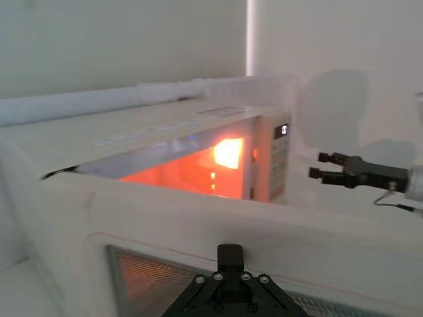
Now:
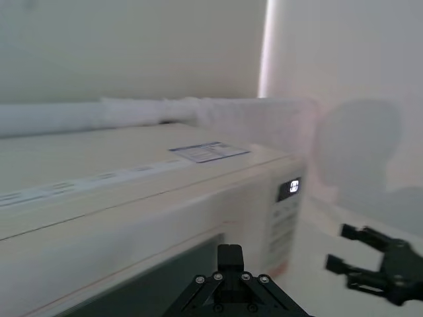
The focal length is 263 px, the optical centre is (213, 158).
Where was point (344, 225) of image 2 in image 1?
[320, 153]
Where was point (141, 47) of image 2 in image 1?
[153, 41]
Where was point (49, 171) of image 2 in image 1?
[134, 127]
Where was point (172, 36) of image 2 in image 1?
[175, 30]
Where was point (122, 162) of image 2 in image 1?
[173, 120]
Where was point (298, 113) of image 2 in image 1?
[282, 86]
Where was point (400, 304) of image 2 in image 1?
[353, 187]
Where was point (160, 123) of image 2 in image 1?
[178, 99]
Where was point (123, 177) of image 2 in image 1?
[181, 125]
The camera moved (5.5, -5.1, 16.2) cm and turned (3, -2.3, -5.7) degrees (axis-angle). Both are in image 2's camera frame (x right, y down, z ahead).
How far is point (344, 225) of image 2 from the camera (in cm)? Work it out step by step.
Same point in image 1: (320, 153)
Lens distortion: small
Corrected for the turn = (320, 153) rotated by (-3, 2.3, 5.7) degrees = (332, 178)
Shift in y = 178 - 225 = -47 px
Pixels from centre = 178 - 158 = 20 px
Depth = (focal length * move down - pixels from centre * move ahead) / shift = (263 * (-5.1) - 20 * 16.2) / (-47) = (-1341.3 - 324) / (-47) = -1665.3 / (-47) = 35.4 cm
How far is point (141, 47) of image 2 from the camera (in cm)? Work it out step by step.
Same point in image 1: (153, 41)
Lens distortion: small
Corrected for the turn = (153, 41) rotated by (-3, 2.3, 5.7) degrees = (176, 53)
Shift in x = 176 - 141 = 35 px
Pixels from centre = 176 - 213 = -37 px
Depth = (focal length * move right - pixels from centre * move ahead) / shift = (263 * 5.5 - (-37) * 16.2) / 35 = (1446.5 - (-599.4)) / 35 = 2045.9 / 35 = 58.5 cm
